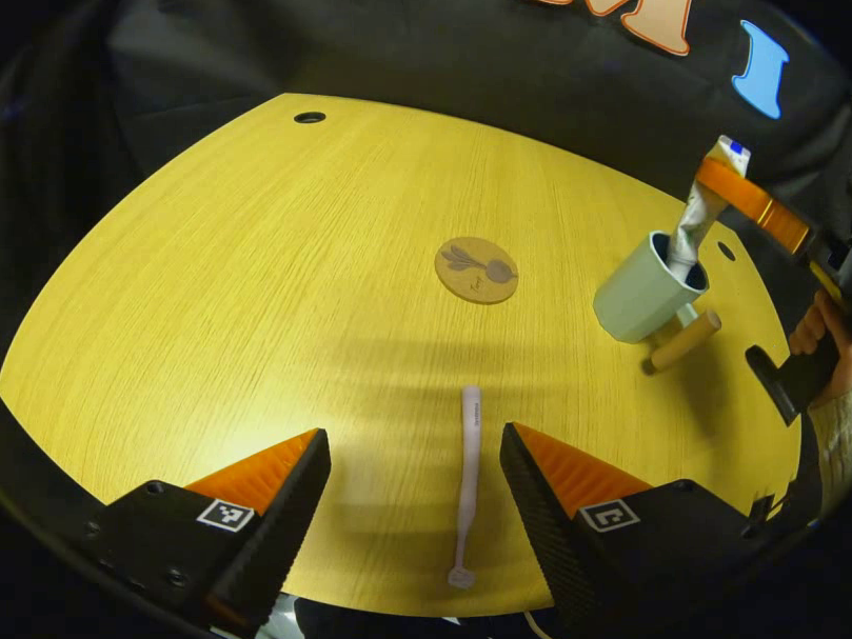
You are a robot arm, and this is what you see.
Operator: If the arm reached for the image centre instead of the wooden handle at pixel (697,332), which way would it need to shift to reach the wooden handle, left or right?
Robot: Right.
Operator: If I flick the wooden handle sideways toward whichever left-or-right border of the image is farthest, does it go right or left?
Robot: Left.
